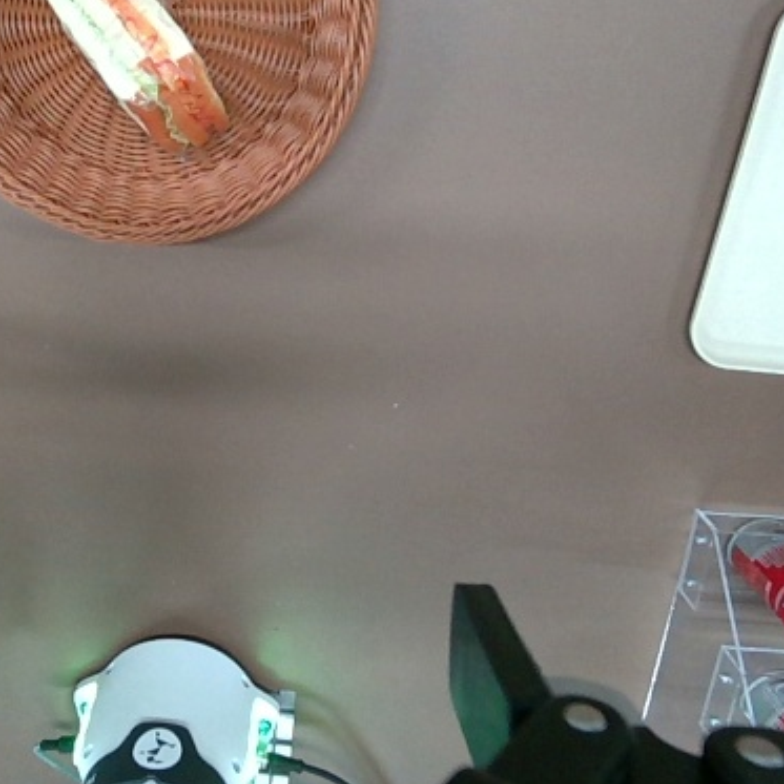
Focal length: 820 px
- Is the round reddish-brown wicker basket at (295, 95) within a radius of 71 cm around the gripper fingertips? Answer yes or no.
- Yes.
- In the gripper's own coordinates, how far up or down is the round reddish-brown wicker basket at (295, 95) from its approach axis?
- Up 14.6 cm.
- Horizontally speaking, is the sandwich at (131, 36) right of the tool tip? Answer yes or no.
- No.
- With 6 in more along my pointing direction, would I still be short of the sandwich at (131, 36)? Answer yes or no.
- Yes.
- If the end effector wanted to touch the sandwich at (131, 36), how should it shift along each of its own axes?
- Left 6.7 cm, up 16.6 cm, forward 31.2 cm.
